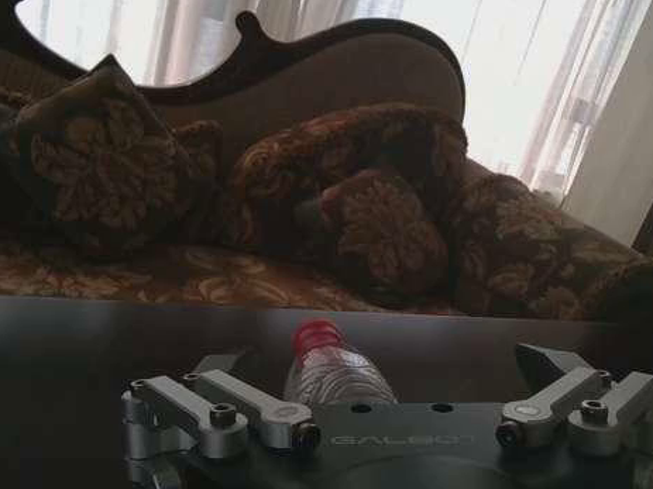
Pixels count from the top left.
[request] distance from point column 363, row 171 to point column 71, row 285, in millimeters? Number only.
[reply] 755
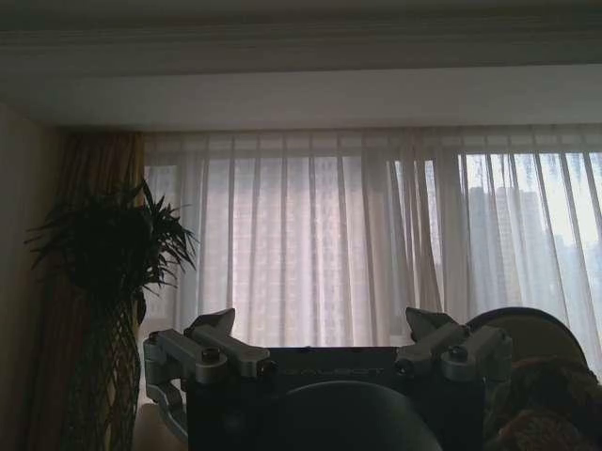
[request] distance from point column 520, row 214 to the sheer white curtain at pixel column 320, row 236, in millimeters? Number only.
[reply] 1407
